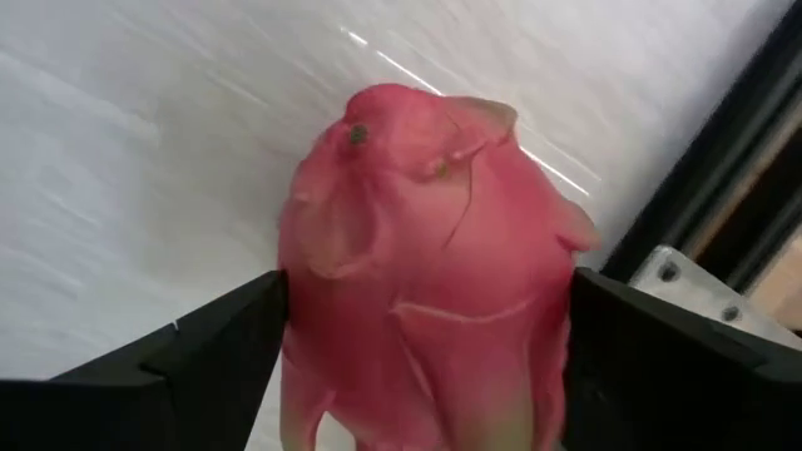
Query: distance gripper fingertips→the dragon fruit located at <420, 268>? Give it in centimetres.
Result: Something like 2.7 centimetres.
